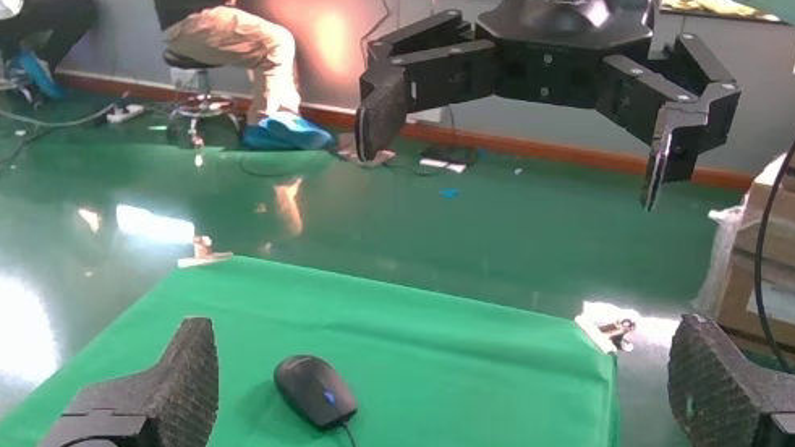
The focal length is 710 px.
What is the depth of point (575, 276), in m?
2.50
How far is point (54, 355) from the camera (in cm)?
206.3
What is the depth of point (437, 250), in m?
2.64
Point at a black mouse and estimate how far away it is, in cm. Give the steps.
Position in the image: (316, 387)
Opposite edges: (295, 410), (335, 370)
Size in the image = √((335 − 295)² + (410 − 370)²) = 57 px
True size ≈ 6.1 cm
Distance from the camera = focal length × true size / size in the image = 710 × 6.1 / 57 = 76.0 cm
